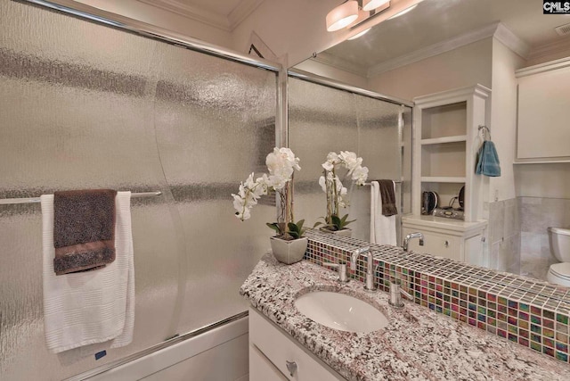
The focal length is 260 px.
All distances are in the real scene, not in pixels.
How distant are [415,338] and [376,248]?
0.46m

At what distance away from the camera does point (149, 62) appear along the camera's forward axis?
1.16m

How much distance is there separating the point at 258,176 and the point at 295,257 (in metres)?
0.53

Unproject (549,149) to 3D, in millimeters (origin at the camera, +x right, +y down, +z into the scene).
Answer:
(707, -110, 690)

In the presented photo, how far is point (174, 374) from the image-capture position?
49.8 inches

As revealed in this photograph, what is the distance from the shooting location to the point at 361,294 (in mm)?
927

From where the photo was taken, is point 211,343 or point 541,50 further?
point 211,343

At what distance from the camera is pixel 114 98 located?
3.59 feet

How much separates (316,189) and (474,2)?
0.96 meters

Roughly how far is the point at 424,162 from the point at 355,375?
2.40 ft

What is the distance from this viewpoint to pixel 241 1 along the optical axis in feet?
6.02

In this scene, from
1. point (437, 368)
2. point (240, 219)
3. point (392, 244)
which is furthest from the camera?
point (240, 219)

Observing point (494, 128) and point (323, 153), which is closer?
point (494, 128)

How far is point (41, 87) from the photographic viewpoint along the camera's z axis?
963 mm

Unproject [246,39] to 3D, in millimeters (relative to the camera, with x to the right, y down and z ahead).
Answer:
(-294, -1141, 1957)

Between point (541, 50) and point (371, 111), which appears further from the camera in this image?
point (371, 111)

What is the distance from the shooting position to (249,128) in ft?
4.81

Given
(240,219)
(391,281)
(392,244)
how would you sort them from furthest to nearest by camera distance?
1. (240,219)
2. (392,244)
3. (391,281)

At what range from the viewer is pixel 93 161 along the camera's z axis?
1.06 meters

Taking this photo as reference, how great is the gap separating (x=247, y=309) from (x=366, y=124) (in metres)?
1.19

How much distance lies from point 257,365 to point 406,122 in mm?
1050

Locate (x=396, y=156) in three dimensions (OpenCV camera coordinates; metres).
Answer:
(0.46, -0.14, 1.06)

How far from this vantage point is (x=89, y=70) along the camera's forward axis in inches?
41.2
